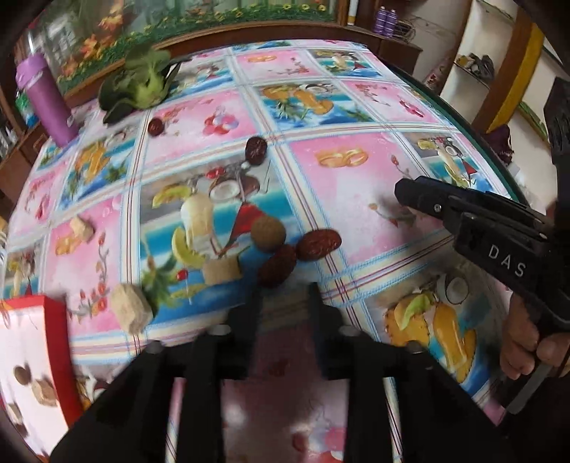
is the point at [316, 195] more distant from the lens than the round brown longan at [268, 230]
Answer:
Yes
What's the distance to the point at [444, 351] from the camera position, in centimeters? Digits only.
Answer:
11.0
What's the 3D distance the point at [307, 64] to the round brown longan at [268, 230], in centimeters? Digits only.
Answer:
35.8
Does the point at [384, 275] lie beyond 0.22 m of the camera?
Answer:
No
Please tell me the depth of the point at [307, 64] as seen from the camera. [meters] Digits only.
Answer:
0.309
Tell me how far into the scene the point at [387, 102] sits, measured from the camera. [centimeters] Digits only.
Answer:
25.8
